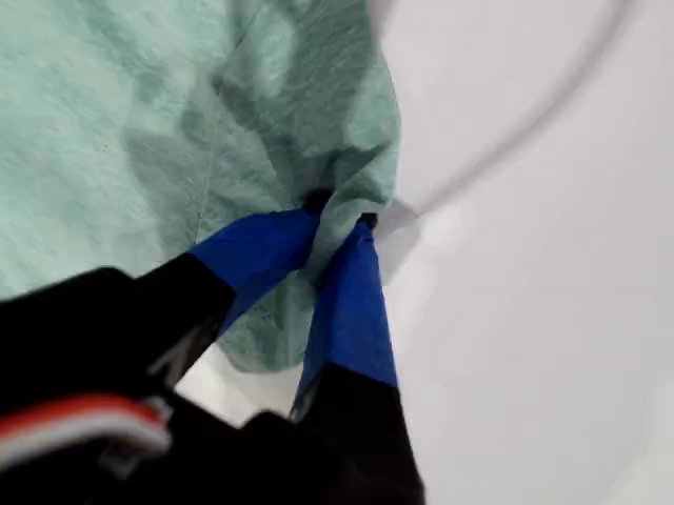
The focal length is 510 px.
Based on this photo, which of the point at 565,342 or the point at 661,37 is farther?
the point at 565,342

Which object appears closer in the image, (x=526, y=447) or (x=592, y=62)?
(x=592, y=62)

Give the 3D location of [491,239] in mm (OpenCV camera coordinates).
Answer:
(59, -5, 195)

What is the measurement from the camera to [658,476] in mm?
248

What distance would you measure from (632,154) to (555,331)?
3.13 inches

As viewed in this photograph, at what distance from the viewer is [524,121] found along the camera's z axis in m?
0.168

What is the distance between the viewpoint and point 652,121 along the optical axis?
159 millimetres

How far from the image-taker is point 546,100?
6.40 inches

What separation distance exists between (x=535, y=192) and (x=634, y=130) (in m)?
0.034

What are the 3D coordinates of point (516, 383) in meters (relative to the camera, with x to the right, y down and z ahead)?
(0.082, 0.059, 0.235)

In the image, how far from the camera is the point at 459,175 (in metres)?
0.183

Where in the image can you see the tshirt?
(127, 117)

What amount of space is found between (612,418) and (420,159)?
0.496ft

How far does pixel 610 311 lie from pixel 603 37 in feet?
0.341

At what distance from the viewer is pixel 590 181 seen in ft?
0.572

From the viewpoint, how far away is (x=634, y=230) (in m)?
0.181

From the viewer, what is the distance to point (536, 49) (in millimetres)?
155

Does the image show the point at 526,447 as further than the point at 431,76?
Yes
